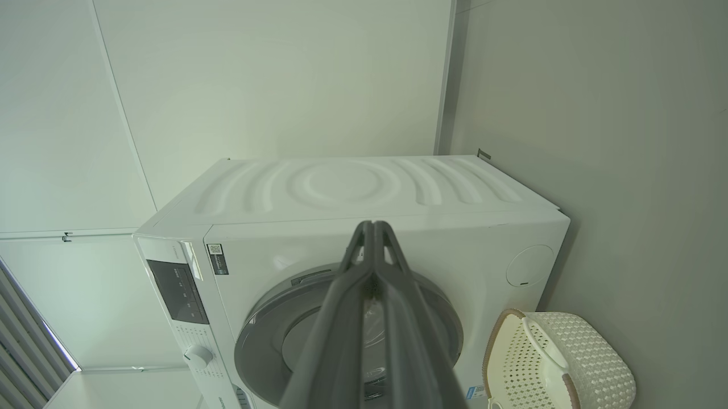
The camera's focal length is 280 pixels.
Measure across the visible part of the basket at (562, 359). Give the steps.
Physical size ≈ 26.1 cm
Opposite edges: (483, 359), (621, 359)
Size in pixels = 621 − 483 = 138 px
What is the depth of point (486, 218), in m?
0.541
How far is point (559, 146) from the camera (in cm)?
58.4
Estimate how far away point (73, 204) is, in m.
1.037
